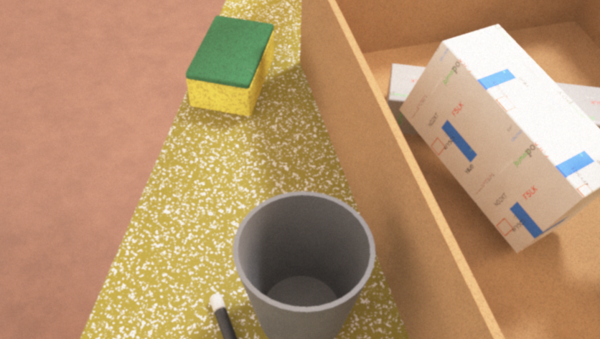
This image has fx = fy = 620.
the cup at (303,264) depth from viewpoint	43 cm
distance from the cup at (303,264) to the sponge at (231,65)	20 cm
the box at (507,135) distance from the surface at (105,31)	192 cm
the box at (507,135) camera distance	41 cm
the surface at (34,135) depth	178 cm
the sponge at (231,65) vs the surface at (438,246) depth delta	20 cm
